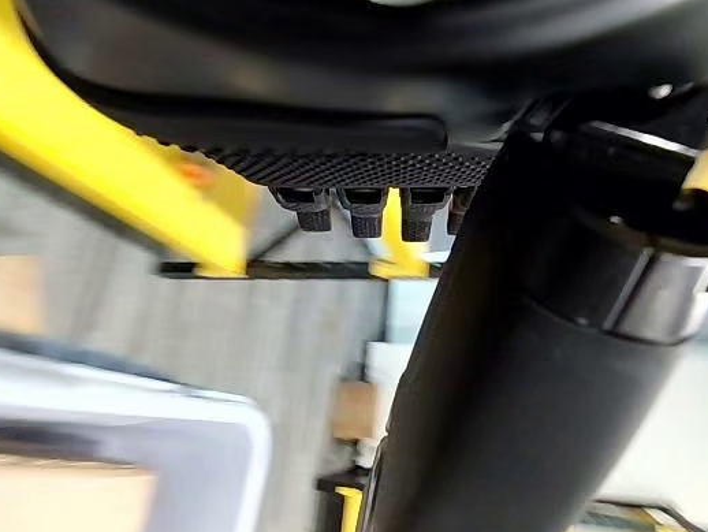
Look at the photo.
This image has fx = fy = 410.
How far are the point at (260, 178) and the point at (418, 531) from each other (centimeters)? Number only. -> 7.8
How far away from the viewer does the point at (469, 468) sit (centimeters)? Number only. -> 6.6
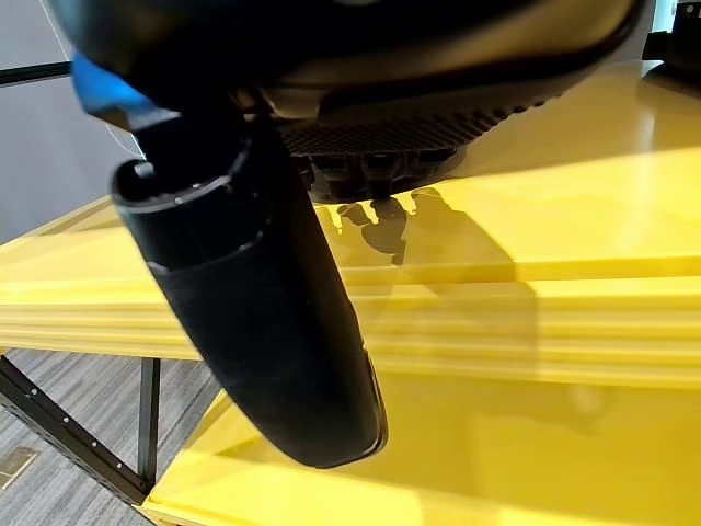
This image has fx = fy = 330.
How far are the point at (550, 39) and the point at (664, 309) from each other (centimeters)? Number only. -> 9.0
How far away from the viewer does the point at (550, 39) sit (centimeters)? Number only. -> 4.4
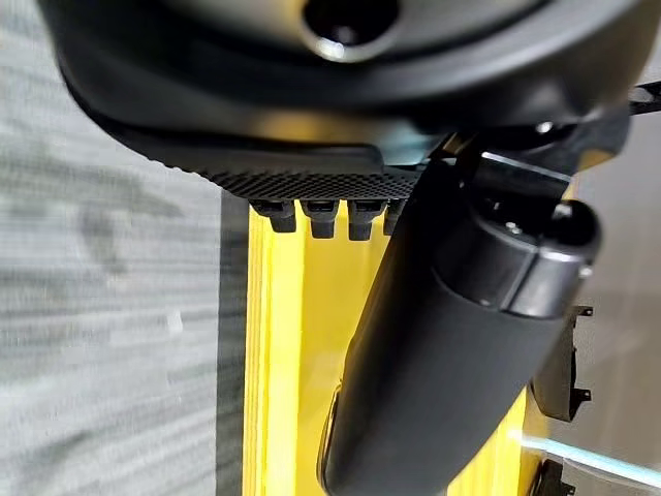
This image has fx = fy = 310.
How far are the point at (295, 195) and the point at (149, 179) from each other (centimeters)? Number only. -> 55.9
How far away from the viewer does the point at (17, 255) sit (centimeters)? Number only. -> 43.0
